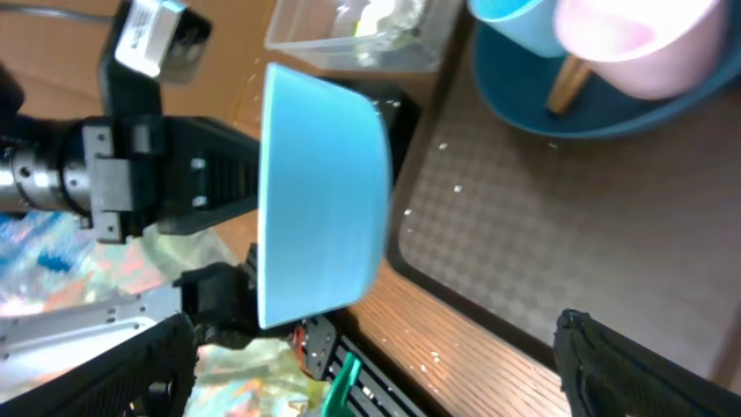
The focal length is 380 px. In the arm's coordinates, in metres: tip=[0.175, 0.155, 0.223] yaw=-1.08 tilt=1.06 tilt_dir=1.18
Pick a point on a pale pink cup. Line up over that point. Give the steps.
Pale pink cup: at (675, 44)
Where the gripper would land: (635, 335)
Gap right in the image ≈ 0.063 m
Gap up in the image ≈ 0.143 m
Image right, in the arm's axes = (cos(yaw), sin(yaw)) = (cos(-1.08), sin(-1.08)) = (0.471, -0.882)
Image up, in the arm's axes = (-sin(yaw), cos(yaw)) = (0.882, 0.471)
Move = gap right × image right + gap up × image up = 0.063 × (0.471, -0.882) + 0.143 × (0.882, 0.471) = (0.156, 0.012) m
Goal = tip + move = (0.175, 0.155) + (0.156, 0.012) = (0.331, 0.167) m
Distance to move = √(0.156² + 0.012²) = 0.156 m
Already lined up (within 0.02 m)? 0.156 ≥ 0.02, so no
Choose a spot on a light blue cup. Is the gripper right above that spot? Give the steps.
Light blue cup: at (325, 154)
Where the gripper would land: (635, 335)
Gap right in the image ≈ -0.026 m
Gap up in the image ≈ 0.063 m
Image right, in the arm's axes = (cos(yaw), sin(yaw)) = (cos(-1.08), sin(-1.08)) = (0.471, -0.882)
Image up, in the arm's axes = (-sin(yaw), cos(yaw)) = (0.882, 0.471)
Move = gap right × image right + gap up × image up = -0.026 × (0.471, -0.882) + 0.063 × (0.882, 0.471) = (0.043, 0.053) m
Goal = tip + move = (0.175, 0.155) + (0.043, 0.053) = (0.218, 0.208) m
Distance to move = √(0.043² + 0.053²) = 0.068 m
Lined up (within 0.02 m)? 0.068 ≥ 0.02, so no
